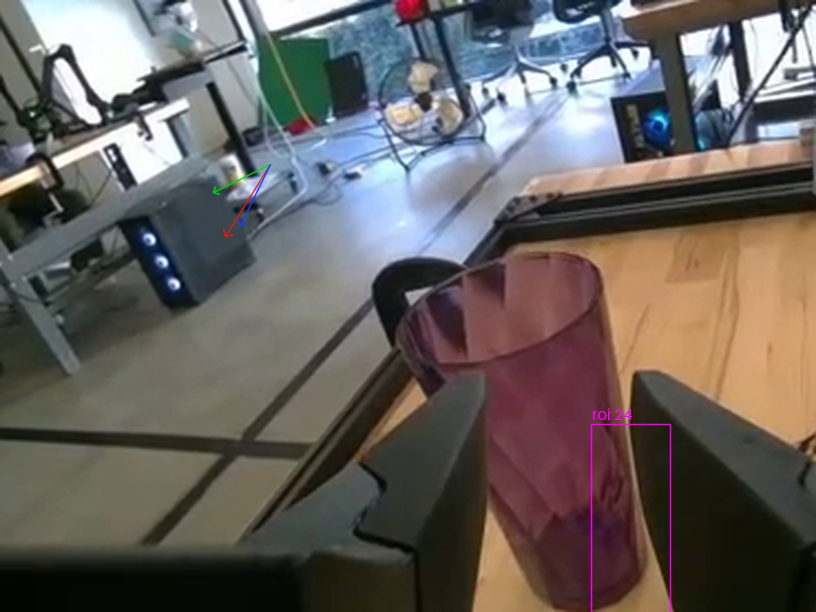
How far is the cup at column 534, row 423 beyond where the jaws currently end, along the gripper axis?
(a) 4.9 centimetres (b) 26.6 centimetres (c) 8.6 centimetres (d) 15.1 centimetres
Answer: d
